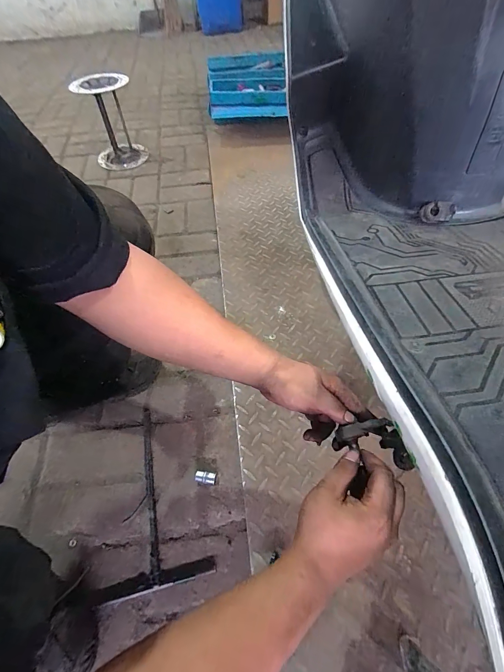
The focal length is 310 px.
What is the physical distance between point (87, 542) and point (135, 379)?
30.0 cm

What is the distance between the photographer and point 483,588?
0.588 ft

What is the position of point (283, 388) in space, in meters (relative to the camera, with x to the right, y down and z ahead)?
(0.036, 0.061, 0.358)

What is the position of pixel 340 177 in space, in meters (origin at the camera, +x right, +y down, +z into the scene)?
(0.139, -0.248, 0.490)

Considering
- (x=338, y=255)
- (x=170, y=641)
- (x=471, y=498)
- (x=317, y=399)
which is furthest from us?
(x=338, y=255)

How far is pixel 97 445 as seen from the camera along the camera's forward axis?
0.64 meters

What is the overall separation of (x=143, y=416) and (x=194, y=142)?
4.207ft

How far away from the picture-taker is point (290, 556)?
0.29 m

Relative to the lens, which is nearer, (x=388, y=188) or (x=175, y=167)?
(x=388, y=188)

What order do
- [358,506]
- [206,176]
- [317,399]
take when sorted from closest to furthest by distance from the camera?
[358,506] < [317,399] < [206,176]

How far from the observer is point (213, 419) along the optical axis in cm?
67.1

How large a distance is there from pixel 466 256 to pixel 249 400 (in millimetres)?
472

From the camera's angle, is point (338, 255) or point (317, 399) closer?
point (317, 399)

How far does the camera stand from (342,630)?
0.47 metres

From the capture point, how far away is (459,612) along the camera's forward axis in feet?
1.57

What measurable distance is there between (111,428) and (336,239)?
579 millimetres

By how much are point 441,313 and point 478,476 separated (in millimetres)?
167

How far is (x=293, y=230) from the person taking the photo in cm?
102.3

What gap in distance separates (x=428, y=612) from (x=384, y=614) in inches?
2.63

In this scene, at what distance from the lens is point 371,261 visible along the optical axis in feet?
1.28

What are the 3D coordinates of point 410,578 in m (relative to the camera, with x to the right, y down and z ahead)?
(0.257, 0.391, 0.506)

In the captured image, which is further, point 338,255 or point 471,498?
point 338,255

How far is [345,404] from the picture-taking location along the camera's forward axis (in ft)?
1.22
